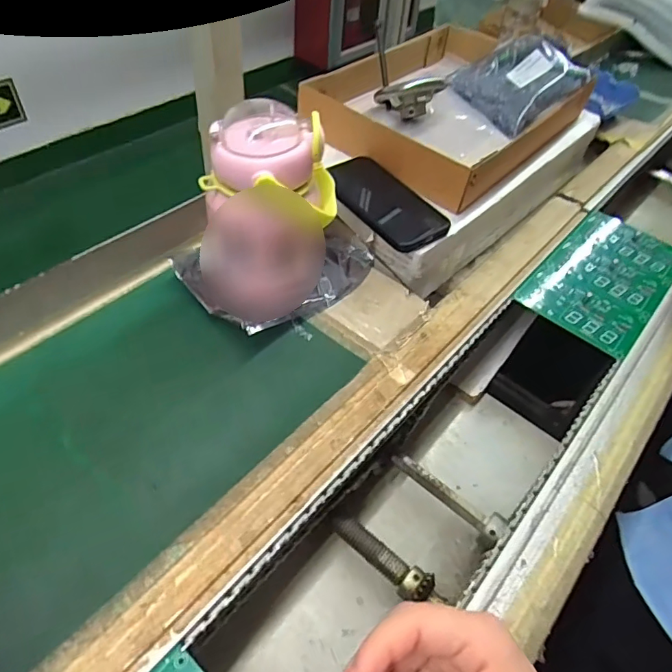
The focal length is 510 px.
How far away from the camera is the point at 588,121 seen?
0.72 m

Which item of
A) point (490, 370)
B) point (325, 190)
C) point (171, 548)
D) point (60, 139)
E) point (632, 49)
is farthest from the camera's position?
point (60, 139)

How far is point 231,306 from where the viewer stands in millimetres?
469

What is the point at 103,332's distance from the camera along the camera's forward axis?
0.47 meters

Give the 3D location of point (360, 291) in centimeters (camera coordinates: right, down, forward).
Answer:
(2.5, -4.5, 51.8)

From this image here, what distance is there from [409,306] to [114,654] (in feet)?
1.19

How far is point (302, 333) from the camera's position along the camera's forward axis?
479 millimetres

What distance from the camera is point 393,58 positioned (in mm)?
731

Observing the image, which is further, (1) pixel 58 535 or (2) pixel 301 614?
(2) pixel 301 614

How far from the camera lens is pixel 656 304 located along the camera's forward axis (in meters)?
0.55

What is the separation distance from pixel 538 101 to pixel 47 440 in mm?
676

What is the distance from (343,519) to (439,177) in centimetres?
36.3

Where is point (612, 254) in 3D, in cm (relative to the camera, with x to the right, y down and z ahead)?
(31.9, -9.5, 58.9)

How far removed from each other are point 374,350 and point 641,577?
40.8cm

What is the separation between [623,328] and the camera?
52.2 cm

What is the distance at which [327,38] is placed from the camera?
6.697 feet

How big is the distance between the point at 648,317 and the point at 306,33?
1985 millimetres

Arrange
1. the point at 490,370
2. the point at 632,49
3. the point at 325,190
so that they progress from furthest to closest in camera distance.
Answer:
the point at 632,49 → the point at 490,370 → the point at 325,190

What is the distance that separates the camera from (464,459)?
0.54 m

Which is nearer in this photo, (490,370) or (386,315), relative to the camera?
(386,315)

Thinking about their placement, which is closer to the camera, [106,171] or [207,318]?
[207,318]

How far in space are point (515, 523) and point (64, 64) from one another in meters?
1.74

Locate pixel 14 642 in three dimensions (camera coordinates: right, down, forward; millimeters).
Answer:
(-194, 186, 308)
